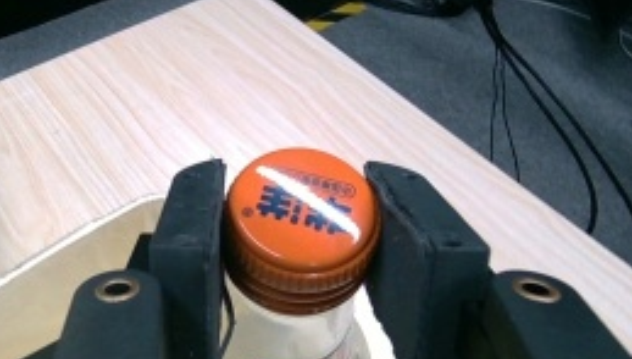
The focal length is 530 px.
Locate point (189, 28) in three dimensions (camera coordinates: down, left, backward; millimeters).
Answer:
(-164, 138, -558)

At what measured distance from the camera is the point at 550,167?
1414 millimetres

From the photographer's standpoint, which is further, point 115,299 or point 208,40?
point 208,40

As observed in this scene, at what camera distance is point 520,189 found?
49.9cm

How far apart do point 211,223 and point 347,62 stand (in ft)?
1.66

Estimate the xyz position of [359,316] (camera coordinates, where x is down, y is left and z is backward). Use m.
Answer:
(0.099, -0.030, -0.394)

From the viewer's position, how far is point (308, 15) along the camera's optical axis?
63.76 inches

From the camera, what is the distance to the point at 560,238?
47.3 centimetres

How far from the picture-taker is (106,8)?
1375mm

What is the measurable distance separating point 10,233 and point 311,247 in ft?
1.23

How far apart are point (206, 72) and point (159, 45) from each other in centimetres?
6.3

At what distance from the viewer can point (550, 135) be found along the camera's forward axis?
148.4 centimetres

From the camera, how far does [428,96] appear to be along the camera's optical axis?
1499 millimetres

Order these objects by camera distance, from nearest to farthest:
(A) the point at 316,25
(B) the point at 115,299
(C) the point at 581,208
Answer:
(B) the point at 115,299 < (C) the point at 581,208 < (A) the point at 316,25

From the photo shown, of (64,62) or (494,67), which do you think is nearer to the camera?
(64,62)

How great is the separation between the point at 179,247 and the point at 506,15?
191.4 centimetres

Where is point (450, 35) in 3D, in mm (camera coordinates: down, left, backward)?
(-443, -404, -1685)

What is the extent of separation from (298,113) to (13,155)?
258 mm

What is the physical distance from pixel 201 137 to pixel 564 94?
1401 millimetres

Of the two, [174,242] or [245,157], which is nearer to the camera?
[174,242]

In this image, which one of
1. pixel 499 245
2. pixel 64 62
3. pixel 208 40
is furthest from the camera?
pixel 208 40

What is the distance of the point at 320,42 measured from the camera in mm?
580

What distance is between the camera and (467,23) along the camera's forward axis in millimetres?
1740
